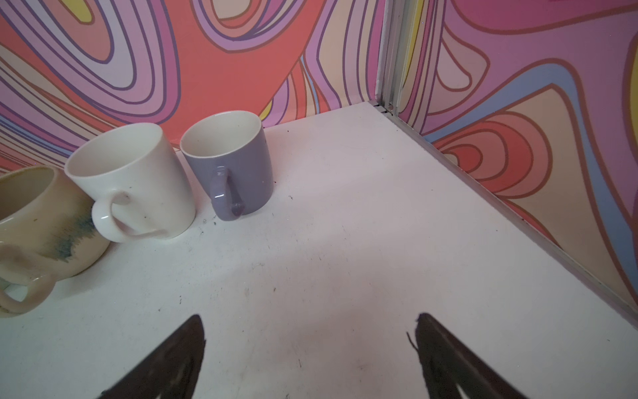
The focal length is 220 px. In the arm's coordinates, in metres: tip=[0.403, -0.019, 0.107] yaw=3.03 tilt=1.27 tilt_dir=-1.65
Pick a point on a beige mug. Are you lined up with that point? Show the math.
Beige mug: pixel (52, 243)
Where the gripper would land if it went straight down: (318, 375)
Gap right in the picture ≈ -0.228 m
Gap up in the picture ≈ 0.085 m
Picture right, in the arm's axes = (cos(yaw), sin(yaw)) = (cos(3.03), sin(3.03)) = (-0.994, 0.111)
Picture up, in the arm's axes = (-sin(yaw), cos(yaw)) = (-0.111, -0.994)
Move = gap right · picture right + gap up · picture up = -0.228 · (-0.994, 0.111) + 0.085 · (-0.111, -0.994) = (0.217, -0.110) m
Target = tip + move = (0.403, -0.019) + (0.217, -0.110) = (0.620, -0.129) m
Length of the move = √(0.217² + (-0.110)²) = 0.243 m
Lined up (within 0.02 m)? 0.243 ≥ 0.02, so no
